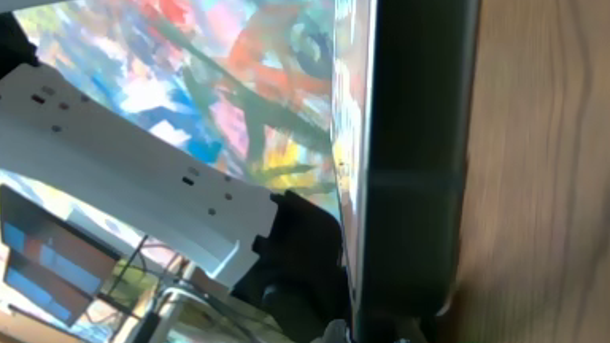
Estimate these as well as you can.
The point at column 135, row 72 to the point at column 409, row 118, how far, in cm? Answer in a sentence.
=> From the point at column 135, row 72 to the point at column 409, row 118 it is 121.4 centimetres.
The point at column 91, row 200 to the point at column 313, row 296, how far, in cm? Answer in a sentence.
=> From the point at column 91, row 200 to the point at column 313, row 296 it is 16.3 centimetres.
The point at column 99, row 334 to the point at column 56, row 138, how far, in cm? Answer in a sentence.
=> From the point at column 99, row 334 to the point at column 56, row 138 it is 303.2 centimetres.
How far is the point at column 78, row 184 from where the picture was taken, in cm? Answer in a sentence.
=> The point at column 78, row 184 lies at roughly 34.1 centimetres from the camera.
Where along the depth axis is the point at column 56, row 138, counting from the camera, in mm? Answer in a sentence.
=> From the lens, the point at column 56, row 138 is about 327 millimetres away.
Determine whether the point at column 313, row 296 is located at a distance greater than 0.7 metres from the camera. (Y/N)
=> N
